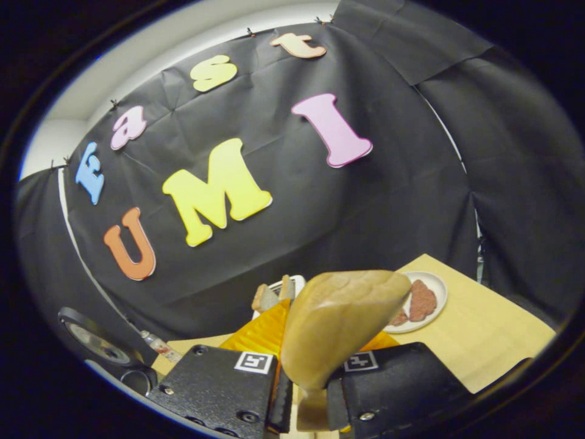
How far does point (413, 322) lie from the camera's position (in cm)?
30.0

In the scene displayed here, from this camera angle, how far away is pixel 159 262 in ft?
2.150

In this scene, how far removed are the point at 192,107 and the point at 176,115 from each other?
8.3 centimetres

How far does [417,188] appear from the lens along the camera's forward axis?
0.605m

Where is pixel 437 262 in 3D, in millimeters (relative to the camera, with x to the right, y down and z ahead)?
(419, 141, 446)

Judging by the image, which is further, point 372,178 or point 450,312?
point 372,178

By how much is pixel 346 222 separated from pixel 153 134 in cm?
92.4

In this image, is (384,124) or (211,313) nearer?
(384,124)

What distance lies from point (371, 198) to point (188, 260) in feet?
2.366

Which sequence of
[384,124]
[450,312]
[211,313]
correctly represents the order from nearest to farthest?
1. [450,312]
2. [384,124]
3. [211,313]

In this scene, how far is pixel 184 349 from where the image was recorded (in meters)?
0.533

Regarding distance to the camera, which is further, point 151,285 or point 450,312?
point 151,285

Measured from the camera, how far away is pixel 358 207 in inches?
24.84

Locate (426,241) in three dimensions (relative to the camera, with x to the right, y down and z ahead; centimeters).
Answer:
(51.4, 9.3, 62.7)

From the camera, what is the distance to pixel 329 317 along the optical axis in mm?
48

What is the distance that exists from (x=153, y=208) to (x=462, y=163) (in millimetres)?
1296

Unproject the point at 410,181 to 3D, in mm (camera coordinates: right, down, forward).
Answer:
(421, -159, 604)

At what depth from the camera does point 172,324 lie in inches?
25.97

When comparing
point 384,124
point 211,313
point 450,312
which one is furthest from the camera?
point 211,313

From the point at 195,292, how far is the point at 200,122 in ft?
2.540

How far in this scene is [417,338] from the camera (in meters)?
0.261

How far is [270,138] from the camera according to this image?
25.33 inches

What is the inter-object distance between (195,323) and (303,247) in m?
0.624
